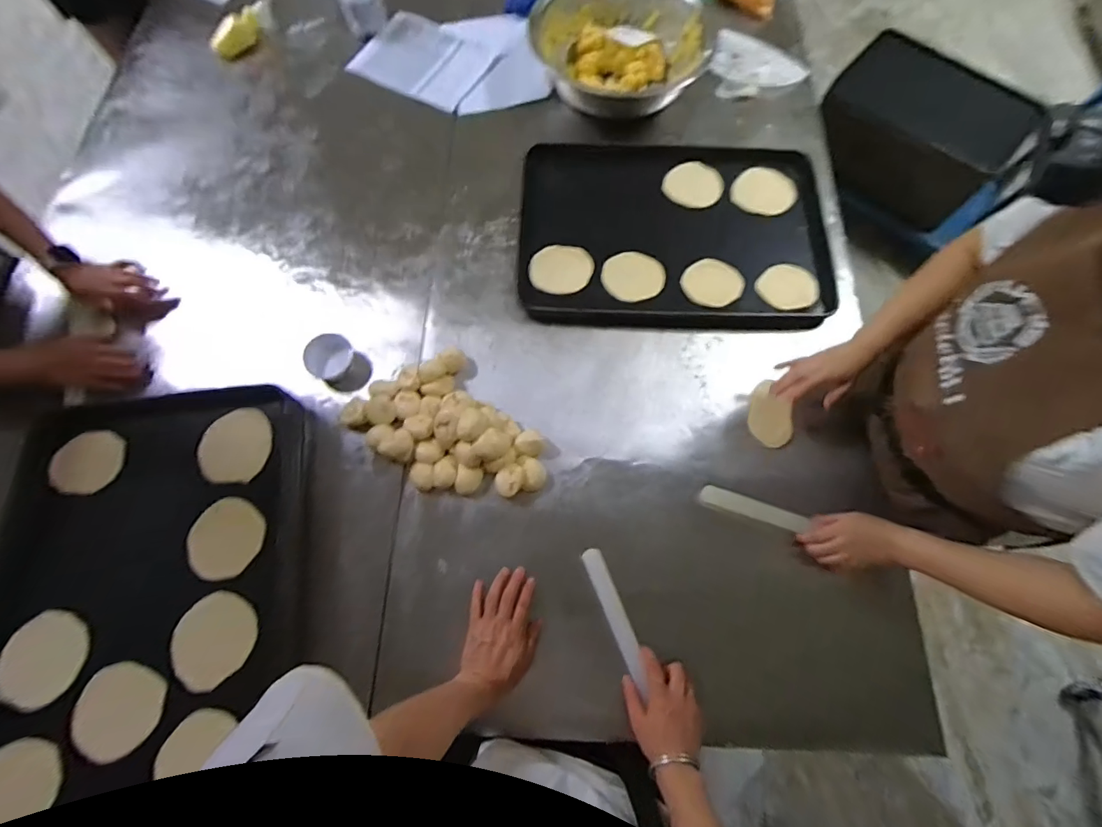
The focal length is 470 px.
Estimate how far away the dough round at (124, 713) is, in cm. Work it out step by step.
Edges: (117, 663), (117, 760)
Real size: about 12.6 cm
Apparent size = 760 - 663 = 97 px
Distance = focal length * real size / apparent size = 470 * 12.6 / 97 = 61.1 cm
